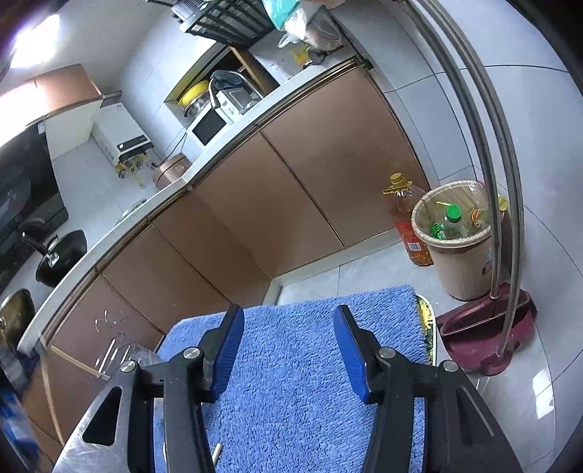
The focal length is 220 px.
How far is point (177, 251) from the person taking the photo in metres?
0.81

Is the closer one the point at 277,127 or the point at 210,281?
the point at 277,127

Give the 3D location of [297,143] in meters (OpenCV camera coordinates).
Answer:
(0.035, -0.406, 0.755)

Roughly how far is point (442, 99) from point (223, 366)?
71.9cm

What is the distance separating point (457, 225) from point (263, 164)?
2.349 ft

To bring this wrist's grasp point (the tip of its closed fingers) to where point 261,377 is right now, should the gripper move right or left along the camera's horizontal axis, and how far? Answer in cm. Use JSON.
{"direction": "left", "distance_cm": 3.3}

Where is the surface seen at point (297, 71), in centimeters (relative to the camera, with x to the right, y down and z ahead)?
(5.5, -101.5, 94.2)

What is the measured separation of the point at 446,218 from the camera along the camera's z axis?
15.92 inches

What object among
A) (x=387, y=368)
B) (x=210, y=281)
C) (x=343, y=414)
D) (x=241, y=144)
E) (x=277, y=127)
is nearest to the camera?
(x=387, y=368)

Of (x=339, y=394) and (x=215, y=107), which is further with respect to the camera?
(x=215, y=107)

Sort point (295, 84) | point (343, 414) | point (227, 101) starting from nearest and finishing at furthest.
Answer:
point (343, 414) < point (295, 84) < point (227, 101)

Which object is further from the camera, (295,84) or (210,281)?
(210,281)

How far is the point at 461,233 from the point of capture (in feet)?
1.28

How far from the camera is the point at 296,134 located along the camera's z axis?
734 mm

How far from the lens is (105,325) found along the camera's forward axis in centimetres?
48.5

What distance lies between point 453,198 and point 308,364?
0.65m

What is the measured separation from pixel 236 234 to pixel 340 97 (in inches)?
31.01

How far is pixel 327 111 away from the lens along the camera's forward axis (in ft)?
2.15

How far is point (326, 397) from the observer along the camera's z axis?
16.7 centimetres

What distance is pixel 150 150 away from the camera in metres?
1.39

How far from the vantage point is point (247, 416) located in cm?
19.3

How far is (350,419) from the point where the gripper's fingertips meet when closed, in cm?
10.8

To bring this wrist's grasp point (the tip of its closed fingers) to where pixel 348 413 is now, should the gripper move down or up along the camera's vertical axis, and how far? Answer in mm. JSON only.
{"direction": "down", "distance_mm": 94}

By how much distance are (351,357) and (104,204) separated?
156.6 cm

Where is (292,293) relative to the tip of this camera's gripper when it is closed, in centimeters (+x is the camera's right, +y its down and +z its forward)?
(2.0, 18.1, 105.0)

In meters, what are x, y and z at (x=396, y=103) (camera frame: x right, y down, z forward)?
(0.324, -0.447, 0.501)

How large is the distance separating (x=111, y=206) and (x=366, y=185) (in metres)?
1.46
